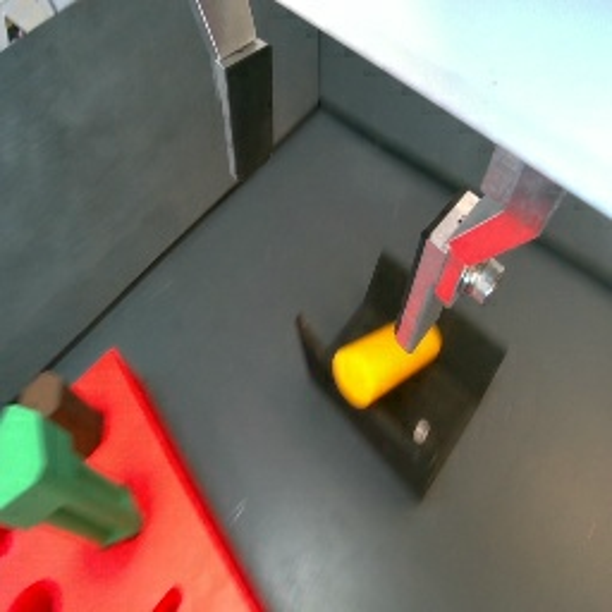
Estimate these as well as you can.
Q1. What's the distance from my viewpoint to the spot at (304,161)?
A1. Looks like 46.5 centimeters.

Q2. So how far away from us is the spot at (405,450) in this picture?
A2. Roughly 24.4 centimeters.

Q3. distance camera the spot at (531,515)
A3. Estimated at 26.4 centimeters.

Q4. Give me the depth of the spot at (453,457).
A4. Looks like 28.9 centimeters.

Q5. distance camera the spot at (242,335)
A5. Maybe 37.0 centimeters.

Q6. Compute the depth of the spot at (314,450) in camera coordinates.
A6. It's about 31.1 centimeters away.

